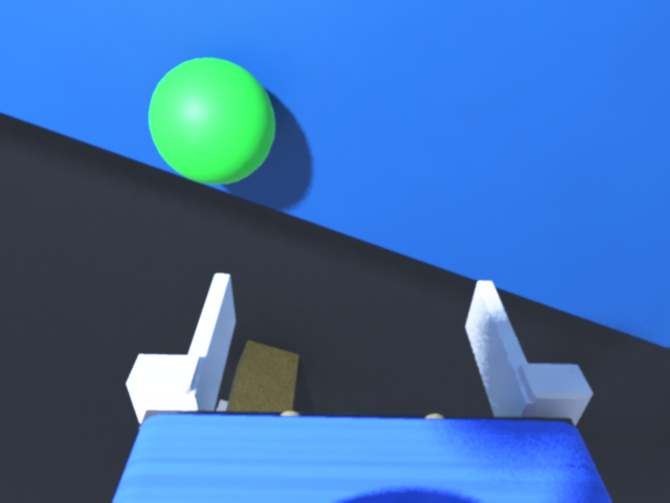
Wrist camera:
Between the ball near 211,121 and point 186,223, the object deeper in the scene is point 186,223.
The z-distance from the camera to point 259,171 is 337 mm.
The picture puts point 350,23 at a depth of 279 mm.
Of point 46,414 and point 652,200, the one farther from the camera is point 46,414.
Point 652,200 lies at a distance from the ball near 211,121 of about 312 mm.
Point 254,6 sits 276 mm from the camera.
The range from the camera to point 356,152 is 326 mm.
